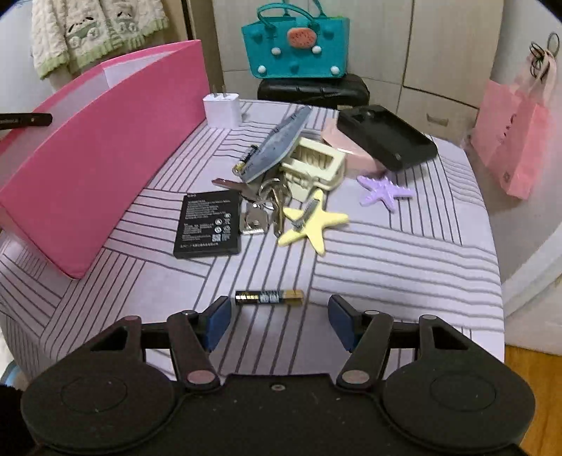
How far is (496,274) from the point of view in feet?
0.562

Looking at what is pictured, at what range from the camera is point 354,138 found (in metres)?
0.226

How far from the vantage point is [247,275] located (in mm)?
183

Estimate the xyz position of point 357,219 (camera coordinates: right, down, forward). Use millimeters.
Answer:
(66, -20, 208)

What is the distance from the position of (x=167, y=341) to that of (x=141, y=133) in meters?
0.211

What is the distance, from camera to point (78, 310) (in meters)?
0.166

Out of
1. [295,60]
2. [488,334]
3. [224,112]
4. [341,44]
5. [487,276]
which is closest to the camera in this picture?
[488,334]

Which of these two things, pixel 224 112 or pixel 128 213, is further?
pixel 224 112

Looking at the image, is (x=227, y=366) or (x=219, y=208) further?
(x=219, y=208)

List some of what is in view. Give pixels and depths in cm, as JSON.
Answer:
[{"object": "striped bedcover", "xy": [386, 252], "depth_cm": 18.9}, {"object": "AAA battery", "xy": [268, 296], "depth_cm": 16.7}]

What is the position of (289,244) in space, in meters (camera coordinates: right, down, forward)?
(0.009, 0.000, 0.197)

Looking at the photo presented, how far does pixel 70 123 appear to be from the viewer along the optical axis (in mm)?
131

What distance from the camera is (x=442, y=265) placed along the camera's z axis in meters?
0.179

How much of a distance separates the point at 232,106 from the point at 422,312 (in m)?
0.286

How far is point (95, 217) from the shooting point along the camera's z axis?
18.5 centimetres

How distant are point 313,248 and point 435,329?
12.3 cm

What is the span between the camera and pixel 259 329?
160 millimetres

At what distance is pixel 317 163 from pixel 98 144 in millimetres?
192
